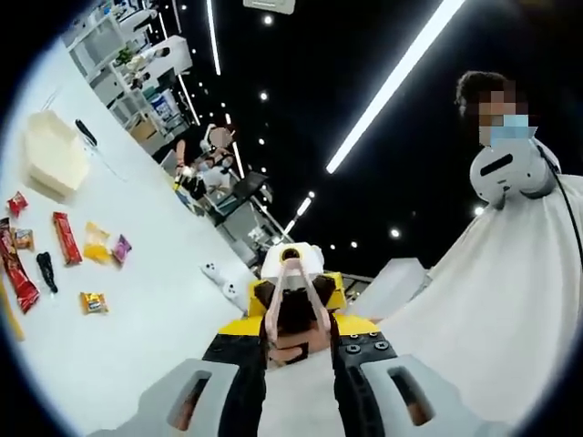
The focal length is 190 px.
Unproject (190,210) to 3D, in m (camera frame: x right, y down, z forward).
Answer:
(-0.751, -0.109, 1.246)

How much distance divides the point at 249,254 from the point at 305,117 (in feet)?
11.953

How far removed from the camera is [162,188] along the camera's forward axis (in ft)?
2.814

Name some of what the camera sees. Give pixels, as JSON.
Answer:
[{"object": "small orange packet", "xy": [93, 302]}, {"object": "red packet", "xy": [66, 237]}, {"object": "beige container", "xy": [53, 157]}, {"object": "white garment", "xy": [510, 300]}, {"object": "yellow packet", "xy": [96, 242]}]

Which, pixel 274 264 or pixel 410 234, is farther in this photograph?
pixel 410 234

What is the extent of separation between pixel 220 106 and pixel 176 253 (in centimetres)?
553.7

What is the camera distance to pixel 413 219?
2.881m

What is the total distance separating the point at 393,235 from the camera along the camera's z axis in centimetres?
347.7

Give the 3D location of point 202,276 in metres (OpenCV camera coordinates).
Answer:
(-0.321, 0.175, 0.601)

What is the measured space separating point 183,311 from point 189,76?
5990 mm

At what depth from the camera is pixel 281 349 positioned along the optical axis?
0.653ft

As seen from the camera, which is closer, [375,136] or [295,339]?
[295,339]

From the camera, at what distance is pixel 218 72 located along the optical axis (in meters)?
2.983

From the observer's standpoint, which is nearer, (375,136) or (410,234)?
(375,136)

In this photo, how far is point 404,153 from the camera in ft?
7.237

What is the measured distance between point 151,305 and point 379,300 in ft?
9.232

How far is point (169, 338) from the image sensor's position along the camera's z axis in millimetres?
227

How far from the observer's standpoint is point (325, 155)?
3424mm
